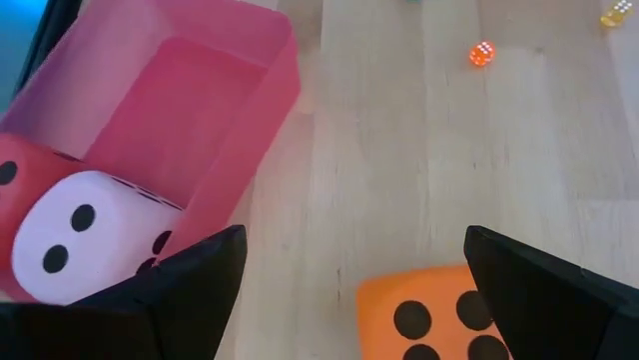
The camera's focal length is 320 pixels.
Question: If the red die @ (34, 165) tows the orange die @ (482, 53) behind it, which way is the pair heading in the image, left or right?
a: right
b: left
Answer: b

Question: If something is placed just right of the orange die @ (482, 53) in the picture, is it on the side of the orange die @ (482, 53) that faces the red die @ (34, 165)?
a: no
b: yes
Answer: a

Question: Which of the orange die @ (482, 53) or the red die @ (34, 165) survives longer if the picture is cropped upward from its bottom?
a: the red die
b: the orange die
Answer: b

